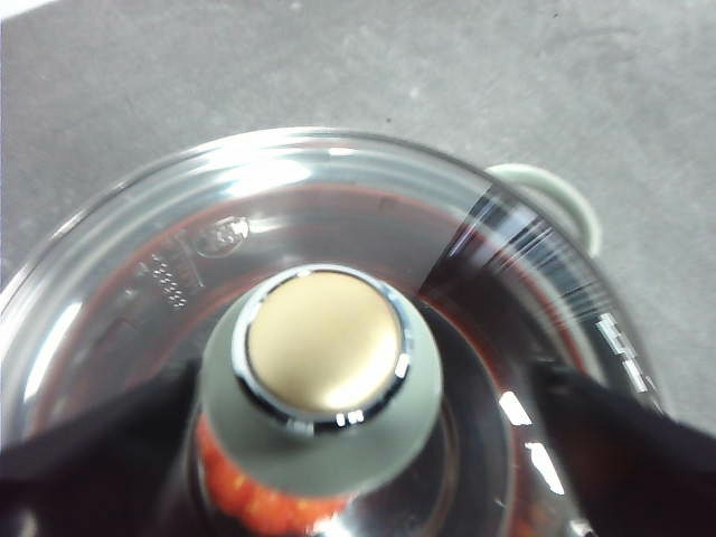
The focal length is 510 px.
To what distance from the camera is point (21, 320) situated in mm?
193

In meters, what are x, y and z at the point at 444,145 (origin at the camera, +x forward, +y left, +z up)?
(0.420, -0.065, 0.102)

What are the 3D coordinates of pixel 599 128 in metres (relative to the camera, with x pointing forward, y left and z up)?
(0.441, -0.201, 0.122)

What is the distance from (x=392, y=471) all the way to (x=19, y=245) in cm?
33.7

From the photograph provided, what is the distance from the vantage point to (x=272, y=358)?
0.13 meters

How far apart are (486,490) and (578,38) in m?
0.44

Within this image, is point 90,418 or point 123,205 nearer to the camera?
point 90,418

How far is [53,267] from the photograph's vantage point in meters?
0.20

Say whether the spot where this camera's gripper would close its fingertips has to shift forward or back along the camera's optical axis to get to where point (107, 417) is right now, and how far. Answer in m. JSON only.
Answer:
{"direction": "back", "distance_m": 0.037}

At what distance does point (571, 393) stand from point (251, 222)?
17.0 cm

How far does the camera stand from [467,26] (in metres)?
0.49

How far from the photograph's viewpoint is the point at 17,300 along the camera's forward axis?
0.20m

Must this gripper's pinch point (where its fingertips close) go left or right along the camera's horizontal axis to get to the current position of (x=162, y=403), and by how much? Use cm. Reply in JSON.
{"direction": "left", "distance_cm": 4.4}

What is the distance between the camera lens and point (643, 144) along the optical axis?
0.43 metres

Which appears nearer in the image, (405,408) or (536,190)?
(405,408)

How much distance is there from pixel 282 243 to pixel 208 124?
0.21 meters

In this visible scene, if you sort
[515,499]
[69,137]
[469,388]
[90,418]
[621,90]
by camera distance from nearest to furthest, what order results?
[90,418], [515,499], [469,388], [69,137], [621,90]

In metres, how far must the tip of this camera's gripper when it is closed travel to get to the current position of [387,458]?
0.03

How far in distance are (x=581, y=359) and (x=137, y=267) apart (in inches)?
7.58

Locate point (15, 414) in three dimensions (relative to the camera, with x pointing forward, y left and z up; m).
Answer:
(0.182, 0.126, -0.052)

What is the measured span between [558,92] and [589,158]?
76 millimetres

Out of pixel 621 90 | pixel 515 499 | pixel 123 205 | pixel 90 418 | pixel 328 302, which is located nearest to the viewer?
pixel 90 418

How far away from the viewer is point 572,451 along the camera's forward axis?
113 mm

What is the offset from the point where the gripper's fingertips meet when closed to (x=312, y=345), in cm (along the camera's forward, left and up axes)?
(0.2, 1.4, 0.7)

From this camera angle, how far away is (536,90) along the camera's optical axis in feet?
1.50

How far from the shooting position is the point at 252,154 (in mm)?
233

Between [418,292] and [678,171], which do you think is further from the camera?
[678,171]
